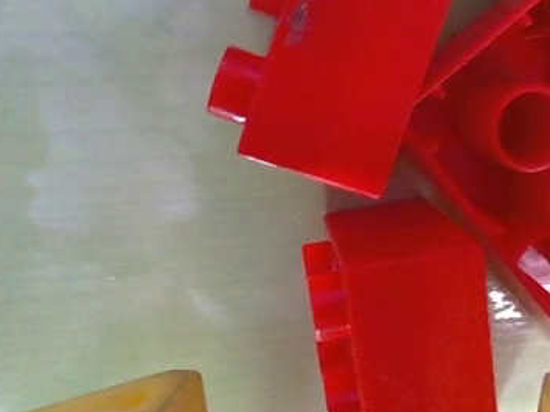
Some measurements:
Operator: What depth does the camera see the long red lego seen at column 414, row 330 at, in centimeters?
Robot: About 8 cm
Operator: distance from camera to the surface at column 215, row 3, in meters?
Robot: About 0.10 m
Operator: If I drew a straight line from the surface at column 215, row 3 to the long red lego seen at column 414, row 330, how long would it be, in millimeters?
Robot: About 61 mm
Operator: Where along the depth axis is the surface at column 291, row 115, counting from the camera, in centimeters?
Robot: About 7 cm
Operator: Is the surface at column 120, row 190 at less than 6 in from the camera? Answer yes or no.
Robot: Yes
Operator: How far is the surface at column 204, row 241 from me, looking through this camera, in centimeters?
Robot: About 11 cm
